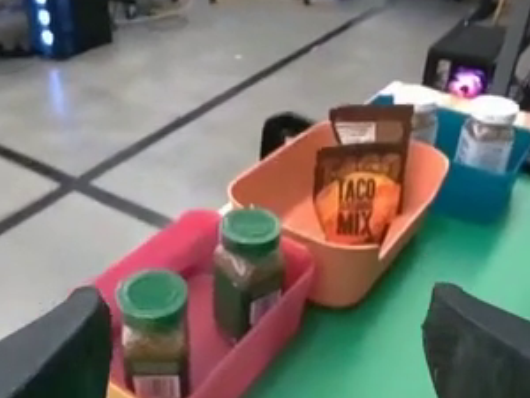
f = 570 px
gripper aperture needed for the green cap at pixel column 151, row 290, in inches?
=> 1.7 inches
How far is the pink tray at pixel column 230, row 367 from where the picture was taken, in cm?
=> 37.5 centimetres
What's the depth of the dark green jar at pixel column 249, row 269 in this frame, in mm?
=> 411 millimetres
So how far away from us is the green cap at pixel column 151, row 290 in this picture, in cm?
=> 35.6 centimetres
